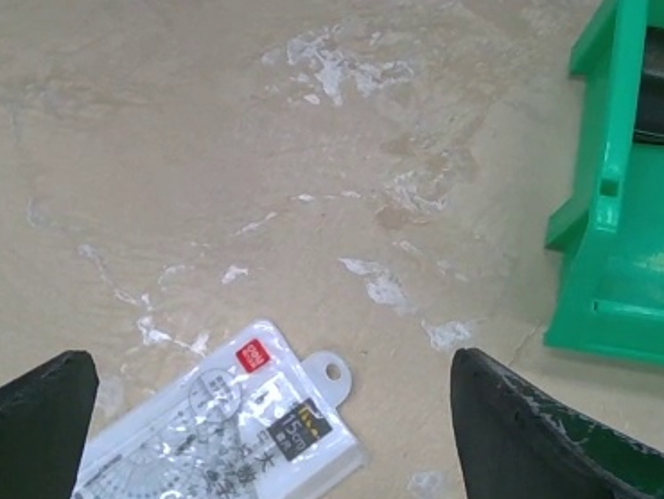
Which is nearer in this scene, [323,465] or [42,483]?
[42,483]

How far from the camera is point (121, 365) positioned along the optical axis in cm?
33.3

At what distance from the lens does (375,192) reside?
0.348 m

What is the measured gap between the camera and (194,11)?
37.5 centimetres

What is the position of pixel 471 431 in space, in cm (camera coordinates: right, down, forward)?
(2.6, 3.4, 13.1)

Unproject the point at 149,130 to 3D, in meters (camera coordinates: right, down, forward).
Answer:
(-0.095, -0.062, 0.361)

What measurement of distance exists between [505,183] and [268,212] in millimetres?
118

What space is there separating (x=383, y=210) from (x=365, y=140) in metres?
0.038

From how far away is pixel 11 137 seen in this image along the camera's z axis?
36.3 cm

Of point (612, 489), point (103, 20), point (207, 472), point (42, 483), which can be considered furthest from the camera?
point (103, 20)

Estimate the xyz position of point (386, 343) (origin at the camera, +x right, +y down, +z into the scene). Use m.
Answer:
(0.026, 0.044, 0.332)

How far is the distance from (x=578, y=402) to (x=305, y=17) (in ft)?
0.778

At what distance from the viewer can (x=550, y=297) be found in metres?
0.333

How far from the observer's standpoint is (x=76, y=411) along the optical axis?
0.434 feet

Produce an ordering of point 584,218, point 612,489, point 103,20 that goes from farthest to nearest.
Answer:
point 103,20
point 584,218
point 612,489

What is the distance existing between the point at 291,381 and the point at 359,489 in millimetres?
57

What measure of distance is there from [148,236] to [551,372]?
0.205 m

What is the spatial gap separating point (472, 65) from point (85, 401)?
284mm

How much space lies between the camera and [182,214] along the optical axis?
0.350 meters

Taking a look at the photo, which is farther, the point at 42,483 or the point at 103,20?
the point at 103,20

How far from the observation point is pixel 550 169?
0.348 metres

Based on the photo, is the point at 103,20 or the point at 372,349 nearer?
the point at 372,349

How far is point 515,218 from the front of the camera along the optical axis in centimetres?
34.3
